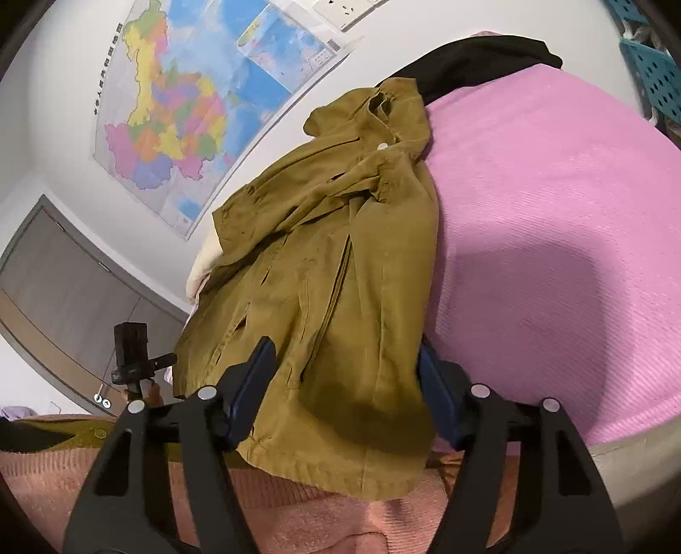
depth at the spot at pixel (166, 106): 499 mm
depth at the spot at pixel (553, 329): 85 mm
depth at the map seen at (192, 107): 505 mm
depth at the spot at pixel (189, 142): 602 mm
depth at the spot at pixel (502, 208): 133 mm
